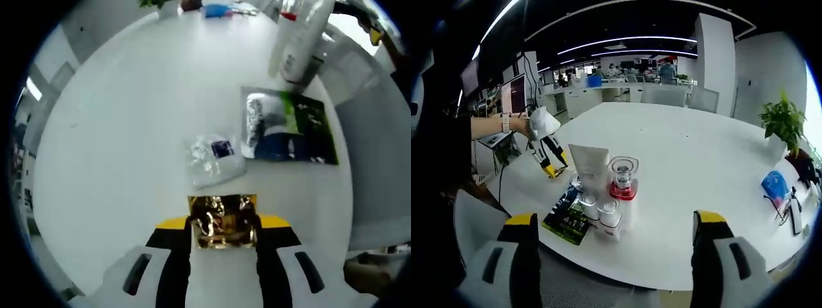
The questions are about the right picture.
Estimate the camera's range to the table seen at (681, 154). In inches, please.
roughly 17.8 inches
Say the depth of the white tube seen at (589, 165). In inches, please.
roughly 7.2 inches
If I'm looking through this camera, how far away is the green packet seen at (567, 220), in inches?
roughly 10.6 inches
Check the photo: how much farther is pixel (604, 119) than pixel (605, 240), in inches?
roughly 22.7 inches
Compute the depth of pixel (731, 173) in camera coordinates. In inches, please.
roughly 13.3 inches
Which has the larger depth value, pixel (726, 105) or pixel (619, 40)?
pixel (619, 40)
If you measured from the camera, would pixel (581, 92) or pixel (515, 184) be closer?
pixel (515, 184)
